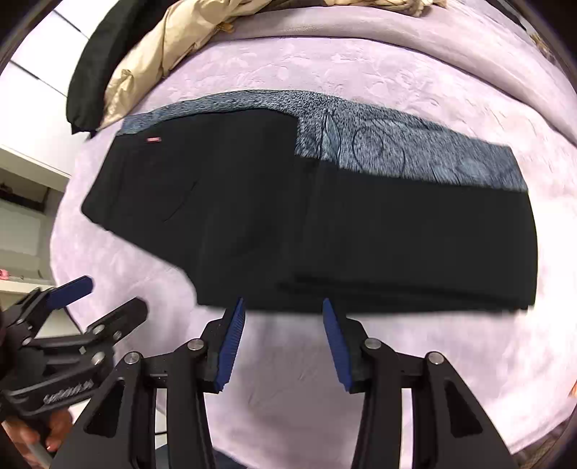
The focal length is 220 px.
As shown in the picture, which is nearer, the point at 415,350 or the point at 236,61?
the point at 415,350

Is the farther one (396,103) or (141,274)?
(141,274)

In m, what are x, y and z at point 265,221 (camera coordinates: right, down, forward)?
(-0.014, -0.020, 0.181)

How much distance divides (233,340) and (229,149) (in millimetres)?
180

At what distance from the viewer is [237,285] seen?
0.576 ft

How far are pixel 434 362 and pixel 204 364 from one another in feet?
0.275

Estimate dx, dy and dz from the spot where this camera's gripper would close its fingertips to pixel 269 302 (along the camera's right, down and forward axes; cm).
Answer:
(-1.1, 0.7, 3.9)

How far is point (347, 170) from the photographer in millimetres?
175

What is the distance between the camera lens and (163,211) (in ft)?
0.697

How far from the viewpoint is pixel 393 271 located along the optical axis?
15.4cm

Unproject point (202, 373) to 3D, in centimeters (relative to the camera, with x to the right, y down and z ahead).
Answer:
(-2.7, 4.3, 6.3)

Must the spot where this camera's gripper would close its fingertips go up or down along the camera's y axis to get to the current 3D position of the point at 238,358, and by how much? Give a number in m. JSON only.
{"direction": "down", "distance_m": 0.061}

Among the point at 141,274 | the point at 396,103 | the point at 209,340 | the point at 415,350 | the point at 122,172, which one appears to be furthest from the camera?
the point at 122,172

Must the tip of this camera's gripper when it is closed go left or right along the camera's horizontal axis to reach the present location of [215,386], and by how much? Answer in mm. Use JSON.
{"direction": "left", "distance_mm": 23}

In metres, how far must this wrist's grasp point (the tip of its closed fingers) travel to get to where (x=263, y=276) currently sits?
0.049

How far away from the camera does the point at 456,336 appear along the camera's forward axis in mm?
131

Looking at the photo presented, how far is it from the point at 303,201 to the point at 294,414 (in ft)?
0.596

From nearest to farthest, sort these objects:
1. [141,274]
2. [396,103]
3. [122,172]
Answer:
[396,103]
[141,274]
[122,172]

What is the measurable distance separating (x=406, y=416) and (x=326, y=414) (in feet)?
0.233

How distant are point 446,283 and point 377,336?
0.235 ft

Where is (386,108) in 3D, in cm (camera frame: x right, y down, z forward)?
(10.4, -13.8, 17.5)

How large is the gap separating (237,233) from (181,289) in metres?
0.082

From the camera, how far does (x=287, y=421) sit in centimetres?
14.7

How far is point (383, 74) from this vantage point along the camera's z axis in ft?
0.598

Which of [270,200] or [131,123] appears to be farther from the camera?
[131,123]

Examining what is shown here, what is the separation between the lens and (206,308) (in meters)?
0.188

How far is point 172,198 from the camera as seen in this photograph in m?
0.212
